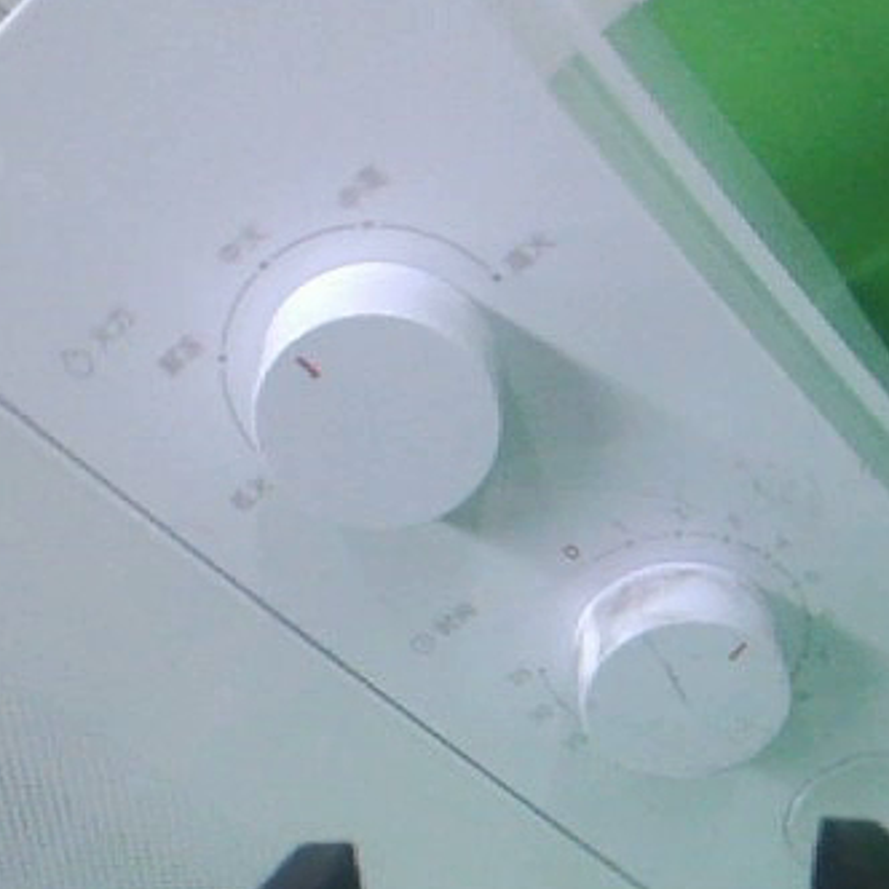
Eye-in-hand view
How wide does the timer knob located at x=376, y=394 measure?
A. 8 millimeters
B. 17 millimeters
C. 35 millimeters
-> C
